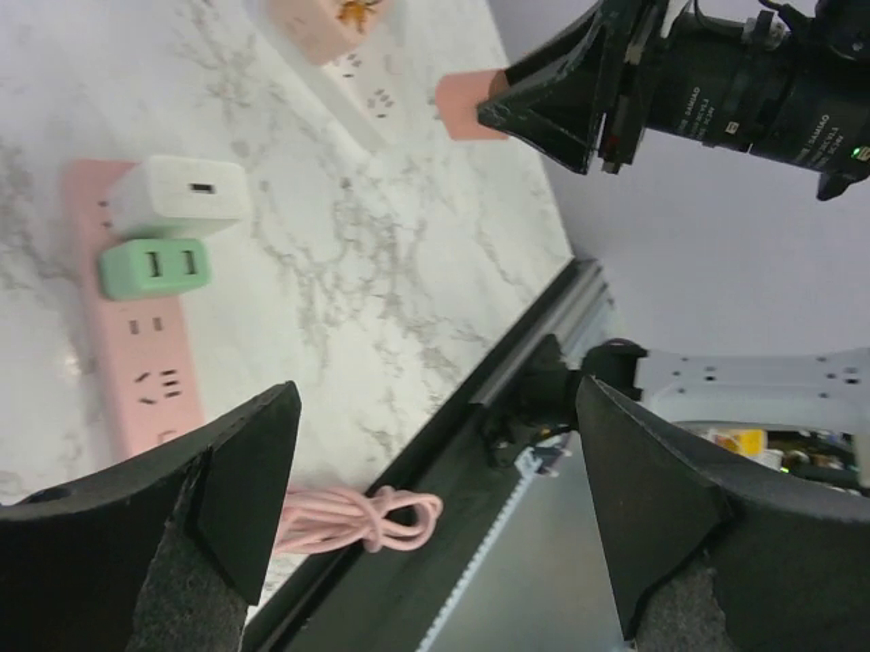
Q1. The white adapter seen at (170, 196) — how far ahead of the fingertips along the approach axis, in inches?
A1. Approx. 5.3 in.

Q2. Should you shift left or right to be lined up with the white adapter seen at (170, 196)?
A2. Left, that's it.

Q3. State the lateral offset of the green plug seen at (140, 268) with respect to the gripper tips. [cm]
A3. Roughly 14.5 cm to the left for the green plug seen at (140, 268).

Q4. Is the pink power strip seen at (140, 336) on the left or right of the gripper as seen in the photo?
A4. That's left.

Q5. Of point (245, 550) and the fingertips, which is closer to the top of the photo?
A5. The fingertips are nearer the top of the photo than point (245, 550).

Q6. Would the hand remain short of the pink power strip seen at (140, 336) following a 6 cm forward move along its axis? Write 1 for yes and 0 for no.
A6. 1

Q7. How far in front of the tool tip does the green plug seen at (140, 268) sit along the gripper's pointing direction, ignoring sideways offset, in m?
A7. Still 0.106 m.

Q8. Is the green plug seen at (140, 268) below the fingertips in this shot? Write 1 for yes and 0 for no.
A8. 0.

